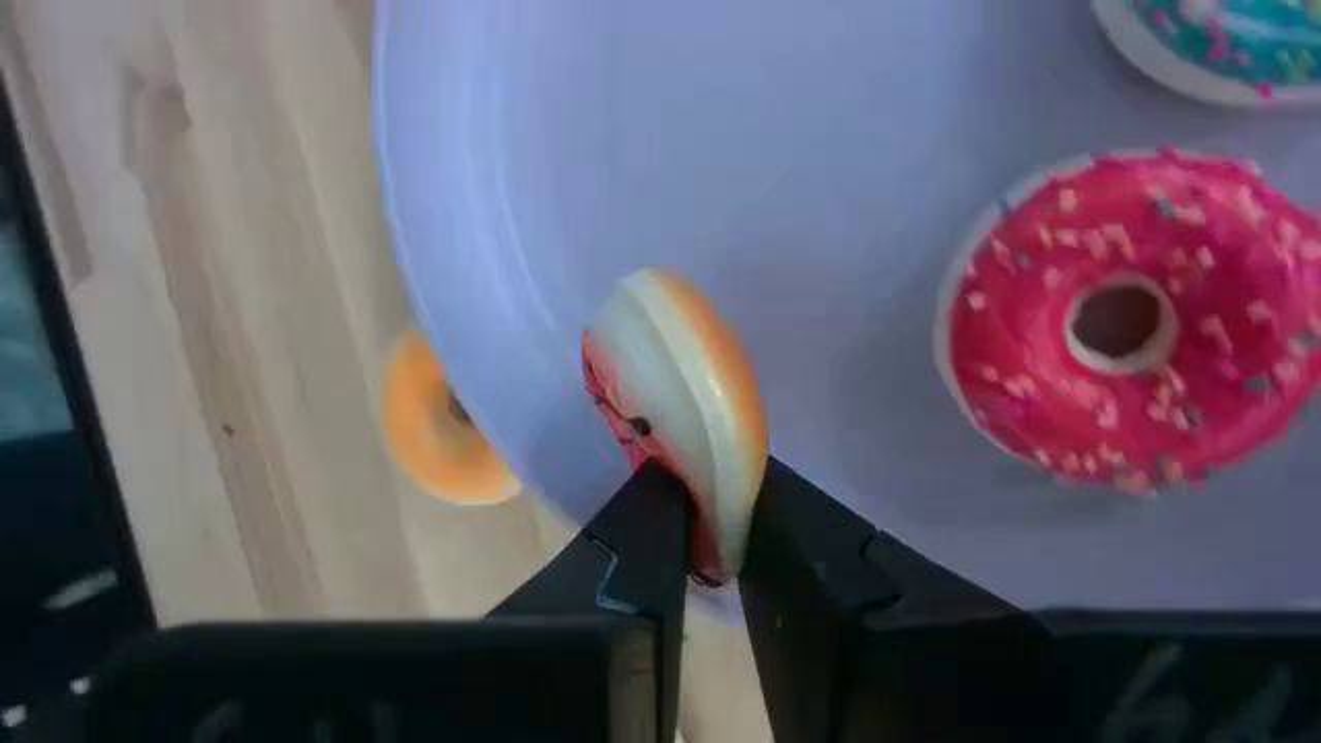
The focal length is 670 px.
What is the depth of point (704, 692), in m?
0.161
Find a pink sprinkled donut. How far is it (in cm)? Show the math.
Location: (1130, 318)
Edges: (1129, 155), (1129, 490)
Apparent span = 490 - 155 = 335 px
Physical span ≈ 4.7 cm
Distance from the camera = focal length × physical span / apparent span = 670 × 4.7 / 335 = 9.4 cm
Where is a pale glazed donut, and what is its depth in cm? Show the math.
Location: (667, 368)
Edges: (617, 287), (750, 513)
Apparent span = √((750 - 617)² + (513 - 287)²) = 262 px
Physical span ≈ 3.7 cm
Distance from the camera = focal length × physical span / apparent span = 670 × 3.7 / 262 = 9.5 cm
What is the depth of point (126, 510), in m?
0.256
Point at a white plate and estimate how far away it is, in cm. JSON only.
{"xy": [768, 145], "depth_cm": 13.0}
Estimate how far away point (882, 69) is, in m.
0.120
